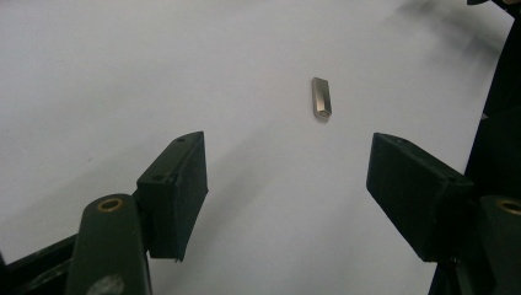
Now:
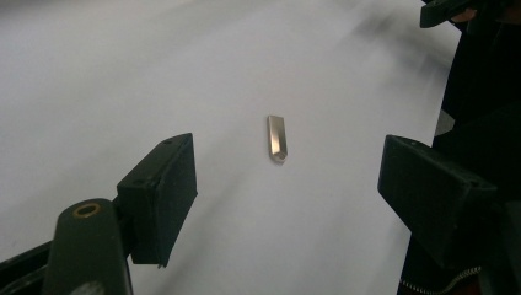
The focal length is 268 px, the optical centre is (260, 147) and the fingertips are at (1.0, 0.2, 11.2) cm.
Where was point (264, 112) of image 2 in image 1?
[309, 74]
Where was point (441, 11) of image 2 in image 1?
out of view
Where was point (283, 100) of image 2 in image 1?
[327, 65]
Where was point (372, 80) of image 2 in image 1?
[416, 56]
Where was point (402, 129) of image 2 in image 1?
[443, 107]
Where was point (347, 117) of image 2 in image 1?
[389, 87]
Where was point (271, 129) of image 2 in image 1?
[315, 89]
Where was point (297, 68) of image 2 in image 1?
[342, 38]
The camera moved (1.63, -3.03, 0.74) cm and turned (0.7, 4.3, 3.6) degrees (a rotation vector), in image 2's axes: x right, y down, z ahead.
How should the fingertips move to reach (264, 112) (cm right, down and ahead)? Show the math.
In image 1: (309, 74)
Lens distortion: small
Corrected for the turn = (309, 74) rotated by (-0.7, -4.3, -3.6) degrees = (284, 76)
Disparity in y = 76 - 112 = -36 px
Pixels from centre = 76 - 147 = -71 px
Depth = (focal length × move down - pixels from centre × move ahead) / disparity = (268 × (-3.03) - (-71) × 0.74) / (-36) = (-812.04 - (-52.54)) / (-36) = -759.5 / (-36) = 21.1 cm
Right of the camera = (x - centre x) × depth / focal length = (264 - 260) × 21.1 / 268 = 0.3 cm
Down from the camera = (y - centre y) × depth / focal length = (112 - 147) × 21.1 / 268 = -2.8 cm
Offset = (right, down, depth) - fingertips = (0.3, -2.8, 21.1) - (1.0, 0.2, 11.2) = (-0.7, -3.0, 9.9) cm
Between the fingers? no
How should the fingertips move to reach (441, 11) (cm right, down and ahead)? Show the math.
In image 1: out of view, so can't triangulate
Depth ≈ 24.5 cm
Right of the camera ≈ 16.8 cm
Down from the camera ≈ -12.6 cm
Offset = (right, down, depth) - fingertips = (16.8, -12.6, 24.5) - (1.0, 0.2, 11.2) = (15.8, -12.8, 13.3) cm
Between the fingers? no
